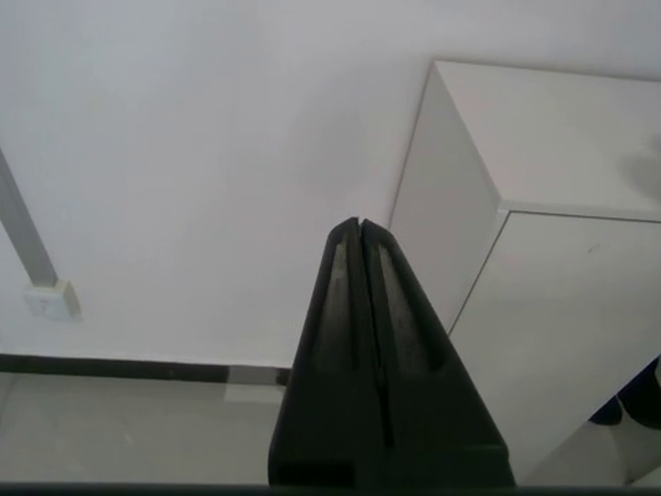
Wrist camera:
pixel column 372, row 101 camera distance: 55.7 centimetres
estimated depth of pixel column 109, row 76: 52.9 centimetres
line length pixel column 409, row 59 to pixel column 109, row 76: 35.3 centimetres
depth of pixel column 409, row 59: 52.3 centimetres
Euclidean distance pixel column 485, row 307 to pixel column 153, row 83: 44.9 centimetres
